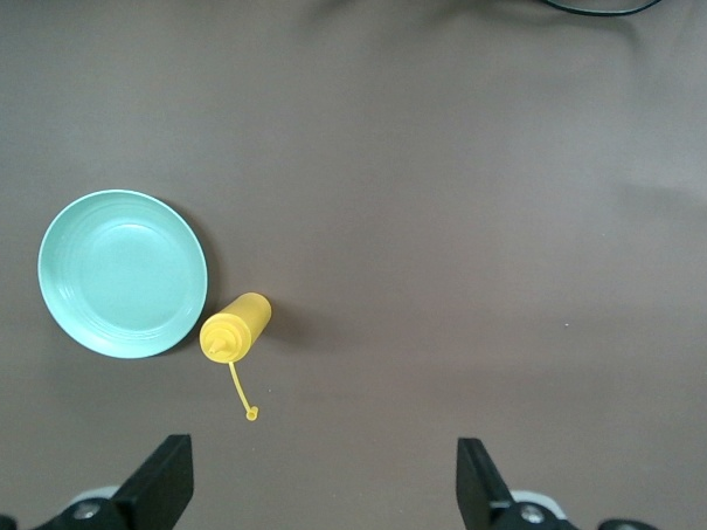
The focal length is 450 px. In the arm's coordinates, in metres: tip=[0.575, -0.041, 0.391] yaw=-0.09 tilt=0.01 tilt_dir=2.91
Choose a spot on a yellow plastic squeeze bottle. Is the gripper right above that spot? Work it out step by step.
Yellow plastic squeeze bottle: pixel (229, 332)
Where the gripper would land: (348, 294)
Gap right in the picture ≈ -0.106 m
Gap up in the picture ≈ -0.014 m
Picture right, in the arm's axes = (cos(yaw), sin(yaw)) = (cos(-0.09), sin(-0.09)) = (0.996, -0.090)
Picture up, in the arm's axes = (-sin(yaw), cos(yaw)) = (0.090, 0.996)
Move = gap right * picture right + gap up * picture up = -0.106 * (0.996, -0.090) + (-0.014) * (0.090, 0.996) = (-0.107, -0.004) m
New position = tip + move = (0.575, -0.041) + (-0.107, -0.004) = (0.468, -0.045) m
Length of the move = sqrt((-0.107)^2 + (-0.004)^2) = 0.107 m
Lined up (within 0.02 m)? 0.107 >= 0.02, so no
